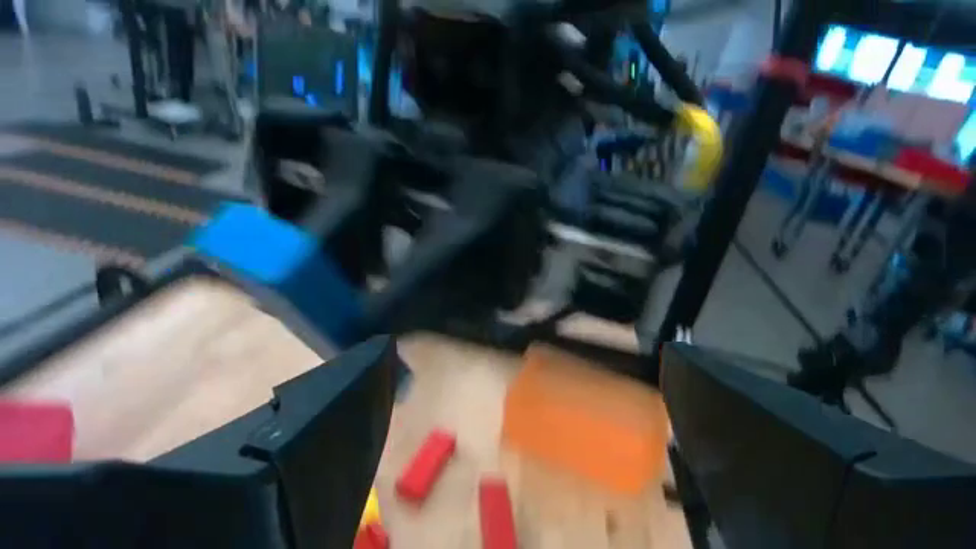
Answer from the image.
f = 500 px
If a depth cutoff kept only the closer of the blue block @ (263, 250) and the red block @ (418, 478), would the blue block @ (263, 250) be cut out?

no

The blue block @ (263, 250) lands on which side, left or right, if the image is flipped side-to-side?

right

In a depth visualization where nearer surfaces are drawn brighter, which would appear brighter, the blue block @ (263, 250) or the red block @ (418, 478)?

the blue block

